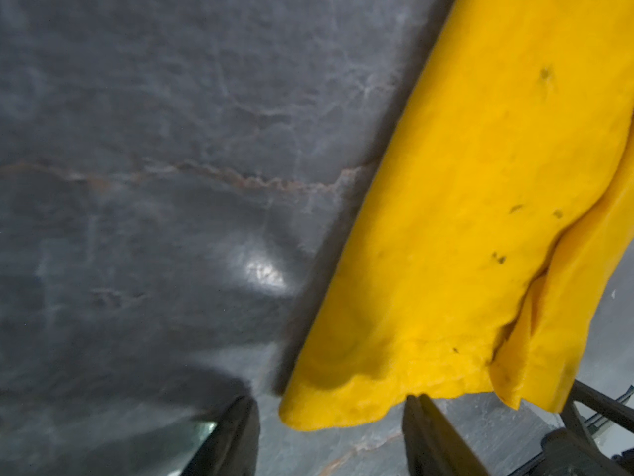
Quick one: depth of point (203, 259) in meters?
0.074 m
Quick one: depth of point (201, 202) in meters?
0.068 m
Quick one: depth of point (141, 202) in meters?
0.063 m
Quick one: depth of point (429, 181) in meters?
0.088 m
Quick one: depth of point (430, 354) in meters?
0.132 m
